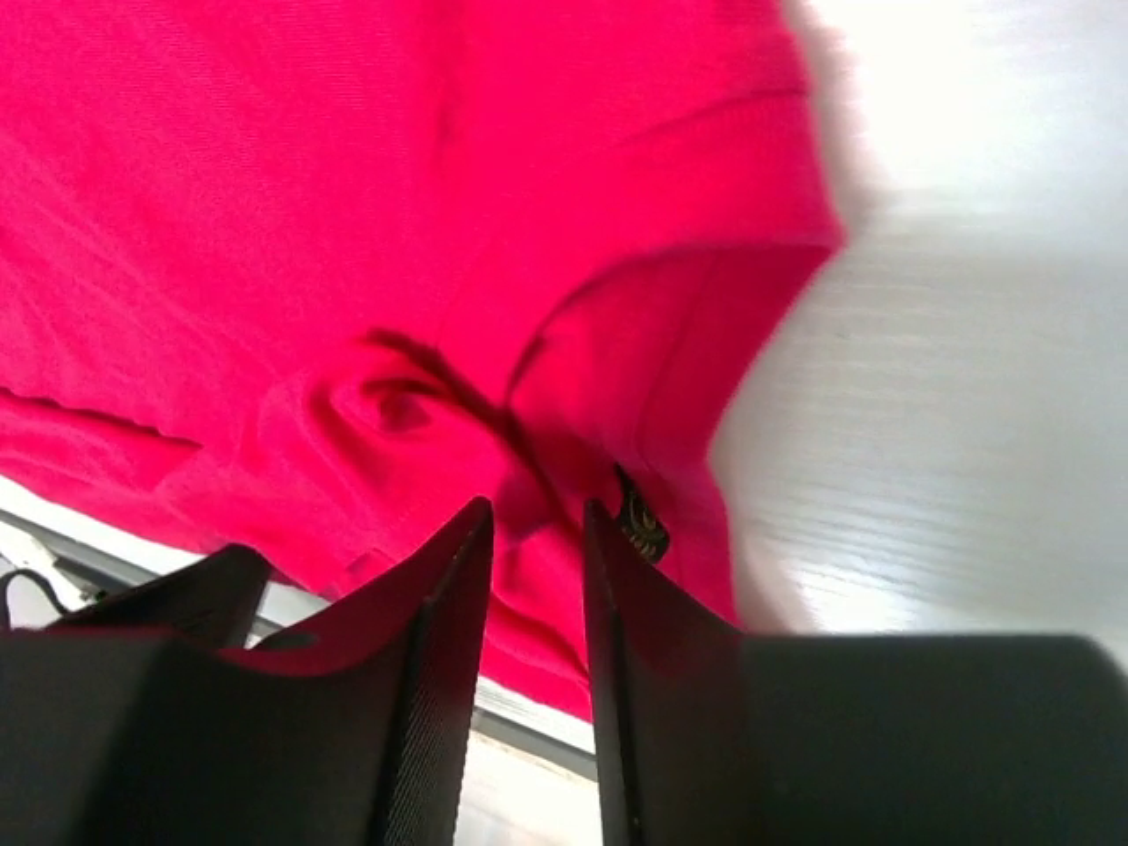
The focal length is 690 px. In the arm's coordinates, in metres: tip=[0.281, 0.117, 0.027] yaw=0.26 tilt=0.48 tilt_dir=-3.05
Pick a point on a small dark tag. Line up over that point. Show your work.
Small dark tag: at (644, 524)
Going straight down, the gripper lands at: (561, 472)
Error right in the picture ≈ 0.021 m
Error up in the picture ≈ -0.008 m
Picture right, in the arm's axes = (cos(yaw), sin(yaw)) = (cos(0.26), sin(0.26)) = (0.966, 0.257)
Picture up, in the arm's axes = (-sin(yaw), cos(yaw)) = (-0.257, 0.966)
Move = error right * picture right + error up * picture up = 0.021 * (0.966, 0.257) + (-0.008) * (-0.257, 0.966) = (0.022, -0.002) m
New position = tip + move = (0.281, 0.117) + (0.022, -0.002) = (0.303, 0.115) m
Distance to move = sqrt(0.022^2 + (-0.002)^2) = 0.022 m
Lined up before the move (within 0.02 m)? 0.022 >= 0.02, so no
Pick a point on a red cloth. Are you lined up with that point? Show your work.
Red cloth: at (355, 268)
Going straight down, the gripper lands at: (561, 472)
Error right in the picture ≈ -0.050 m
Error up in the picture ≈ 0.036 m
Picture right, in the arm's axes = (cos(yaw), sin(yaw)) = (cos(0.26), sin(0.26)) = (0.966, 0.257)
Picture up, in the arm's axes = (-sin(yaw), cos(yaw)) = (-0.257, 0.966)
Move = error right * picture right + error up * picture up = -0.050 * (0.966, 0.257) + 0.036 * (-0.257, 0.966) = (-0.058, 0.022) m
New position = tip + move = (0.281, 0.117) + (-0.058, 0.022) = (0.223, 0.139) m
Distance to move = sqrt((-0.058)^2 + 0.022^2) = 0.062 m
Lined up (within 0.02 m)? 0.062 >= 0.02, so no
